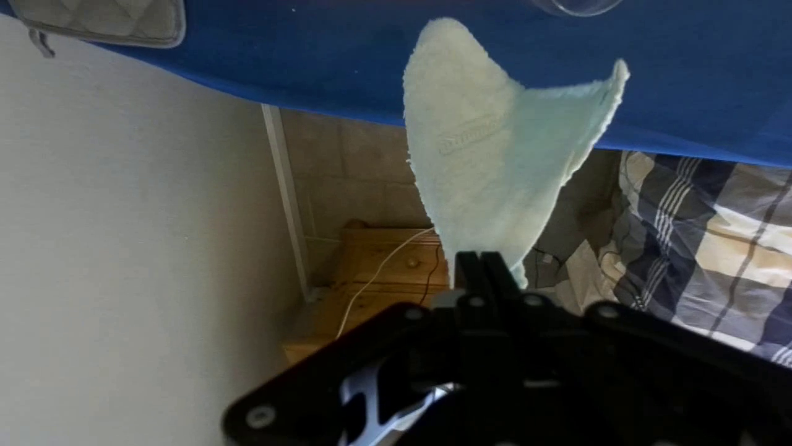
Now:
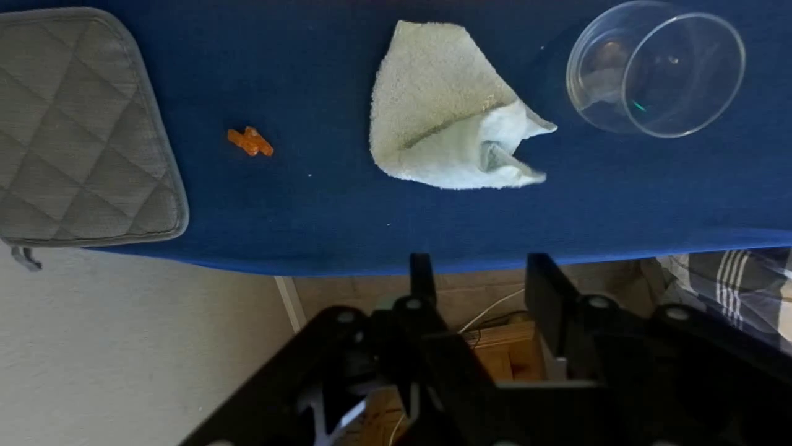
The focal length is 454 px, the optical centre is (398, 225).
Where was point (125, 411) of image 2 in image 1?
[119, 217]
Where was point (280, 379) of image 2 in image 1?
on the gripper
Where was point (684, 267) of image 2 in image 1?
[636, 193]
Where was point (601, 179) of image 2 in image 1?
[542, 63]
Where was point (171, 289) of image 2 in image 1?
[169, 124]
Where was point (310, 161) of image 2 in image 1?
out of view
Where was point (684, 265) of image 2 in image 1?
[637, 190]
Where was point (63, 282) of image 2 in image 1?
[71, 89]
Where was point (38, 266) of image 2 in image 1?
[51, 54]
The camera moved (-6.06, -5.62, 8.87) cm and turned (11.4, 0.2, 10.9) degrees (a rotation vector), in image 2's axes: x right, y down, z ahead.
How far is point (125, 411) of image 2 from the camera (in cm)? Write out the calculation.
In image 1: (119, 217)
Lens distortion: small
Without the rotation = (119, 217) rotated by (-11.4, -0.2, -10.9) degrees = (121, 363)
Parallax in y = 363 - 411 = -48 px
Pixels from centre = 363 - 225 = 138 px
Depth = (focal length * move down - pixels from centre * move ahead) / parallax = (454 * (-5.62) - 138 * 8.87) / (-48) = (-2551.48 - 1224.06) / (-48) = -3775.54 / (-48) = 78.7 cm
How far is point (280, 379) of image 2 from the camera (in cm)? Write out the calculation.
In image 1: it moves with the camera, so can't triangulate
Estimated depth ~ 9.5 cm
